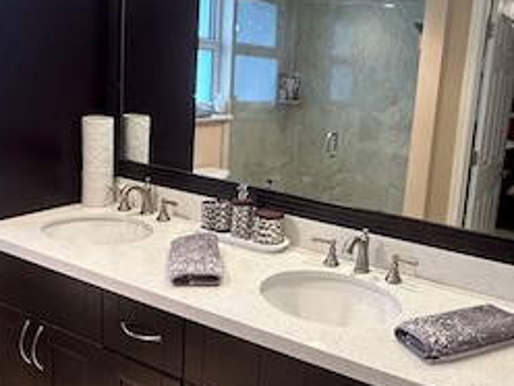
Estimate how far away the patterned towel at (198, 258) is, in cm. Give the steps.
Endpoints: (166, 263), (223, 263)
True span ≈ 16.3 cm
Span in the image = 223 - 166 = 57 px
Focal length ≈ 550 px
Distance = focal length · true span / span in the image = 550 · 16.3 / 57 = 157.3 cm
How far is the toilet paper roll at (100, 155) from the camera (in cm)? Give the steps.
Endpoints: (99, 115), (98, 207)
True span ≈ 36.6 cm
Span in the image = √((99 - 98)² + (207 - 115)²) = 92 px
Distance = focal length · true span / span in the image = 550 · 36.6 / 92 = 218.8 cm
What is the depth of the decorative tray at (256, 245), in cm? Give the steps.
Endpoints: (217, 238), (291, 245)
True span ≈ 25.2 cm
Span in the image = √((291 - 217)² + (245 - 238)²) = 74 px
Distance = focal length · true span / span in the image = 550 · 25.2 / 74 = 187.3 cm
